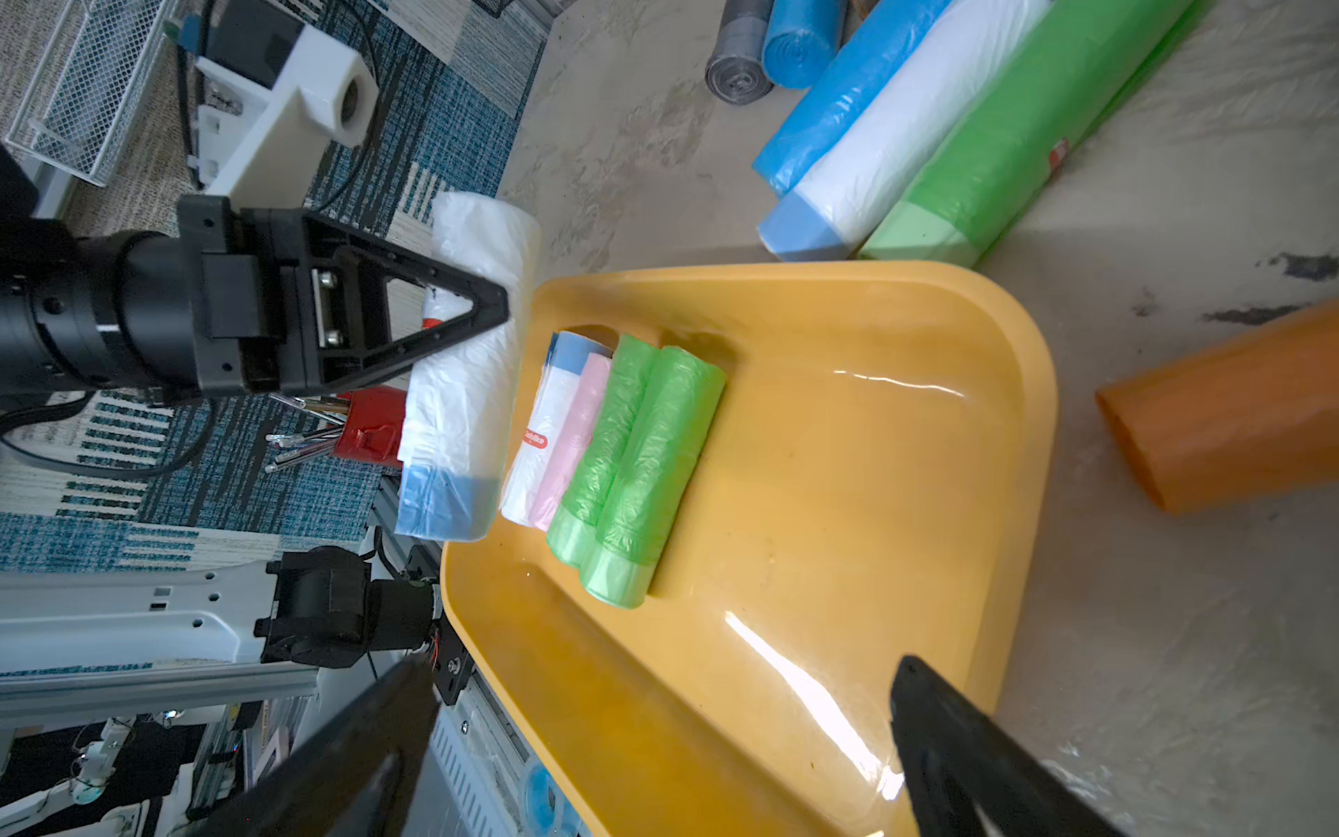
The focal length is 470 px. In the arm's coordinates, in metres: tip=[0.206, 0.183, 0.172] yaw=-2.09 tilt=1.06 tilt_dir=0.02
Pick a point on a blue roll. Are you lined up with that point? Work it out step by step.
Blue roll: pixel (853, 85)
Spot straight below the gripper: (911, 651)
Gap right in the picture ≈ 0.031 m (measured in the arm's xy plane; from this camera angle, the point appears left of the landing spot)
Gap up in the picture ≈ 0.262 m
Picture right, in the arm's axes = (cos(yaw), sin(yaw)) = (cos(-2.09), sin(-2.09)) = (-0.496, -0.868)
Picture up, in the arm's axes = (-sin(yaw), cos(yaw)) = (0.868, -0.496)
Move = gap right · picture right + gap up · picture up = 0.031 · (-0.496, -0.868) + 0.262 · (0.868, -0.496) = (0.212, -0.157) m
Goal = tip + move = (0.206, 0.183) + (0.212, -0.157) = (0.418, 0.026) m
Distance to move = √(0.212² + (-0.157)²) = 0.264 m
Lined up (within 0.02 m)? 0.264 ≥ 0.02, so no
